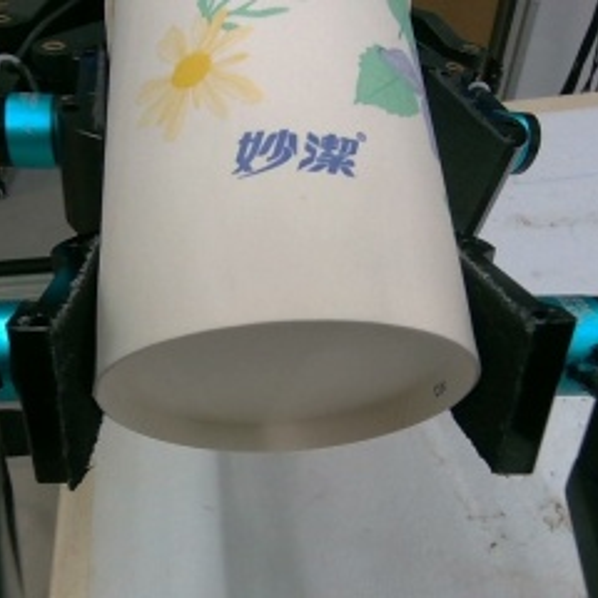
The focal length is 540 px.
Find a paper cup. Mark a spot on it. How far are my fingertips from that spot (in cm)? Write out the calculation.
Where the fingertips would meet: at (266, 339), depth ~ 11.2 cm
Paper cup: at (287, 340), depth ~ 7.4 cm
Ahead = object depth - fingertip depth = 7.4 - 11.2 = -3.8 cm
Right of the fingertips ~ 0.0 cm
Down from the fingertips ~ -0.3 cm
Straight-line distance = sqrt(ahead**2 + right**2 + down**2) = sqrt((-3.8)**2 + 0.0**2 + (-0.3)**2) = 3.8 cm
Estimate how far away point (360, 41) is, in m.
0.085
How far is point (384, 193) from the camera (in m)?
0.079
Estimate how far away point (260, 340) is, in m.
0.074
